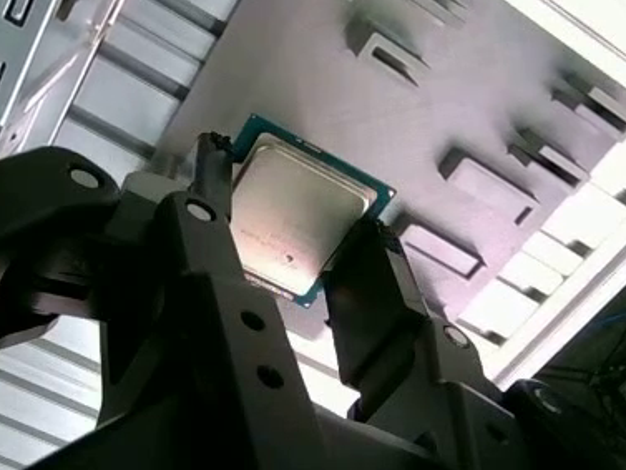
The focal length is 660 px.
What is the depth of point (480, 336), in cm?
44.4
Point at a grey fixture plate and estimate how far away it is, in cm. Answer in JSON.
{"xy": [286, 63], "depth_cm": 34.5}
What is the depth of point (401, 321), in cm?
12.6
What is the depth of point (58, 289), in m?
0.113
